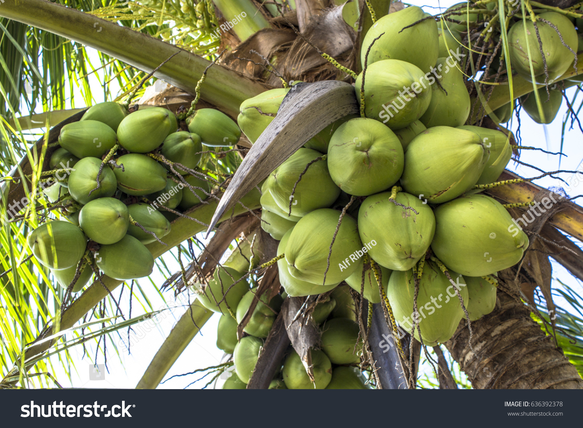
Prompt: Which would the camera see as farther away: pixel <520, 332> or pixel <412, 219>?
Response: Pixel <520, 332>

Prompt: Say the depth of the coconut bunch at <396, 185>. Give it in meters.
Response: Roughly 1.75 m

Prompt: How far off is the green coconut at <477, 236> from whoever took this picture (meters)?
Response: Roughly 1.65 m

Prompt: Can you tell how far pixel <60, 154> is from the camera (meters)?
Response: Roughly 2.05 m

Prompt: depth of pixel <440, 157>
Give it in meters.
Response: Roughly 1.67 m

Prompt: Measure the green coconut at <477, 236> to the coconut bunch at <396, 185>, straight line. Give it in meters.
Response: Roughly 0.24 m

